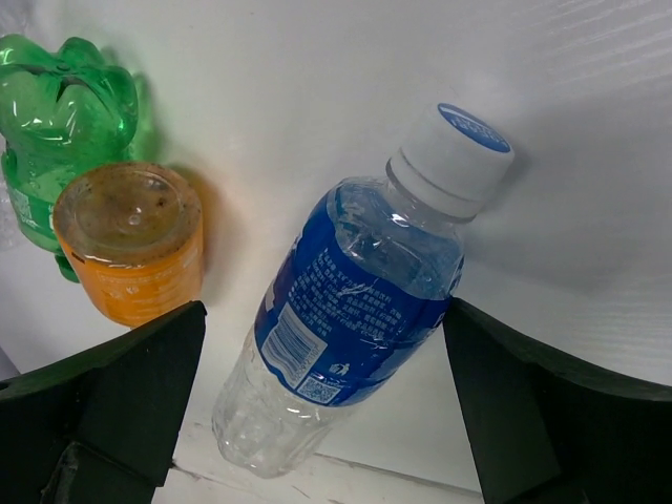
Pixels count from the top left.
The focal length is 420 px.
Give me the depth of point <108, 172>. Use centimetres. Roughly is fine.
19
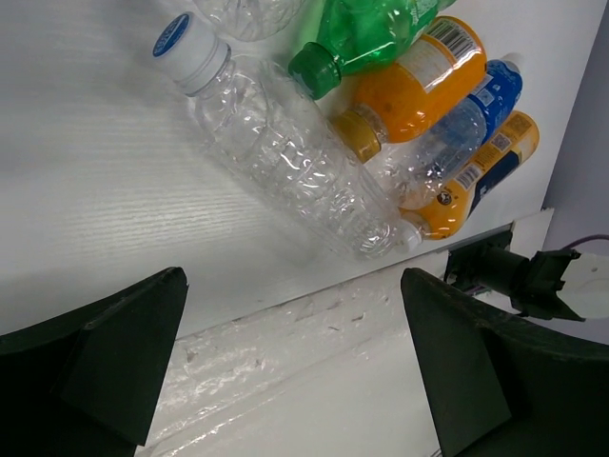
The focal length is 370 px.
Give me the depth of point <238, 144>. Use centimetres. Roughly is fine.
23
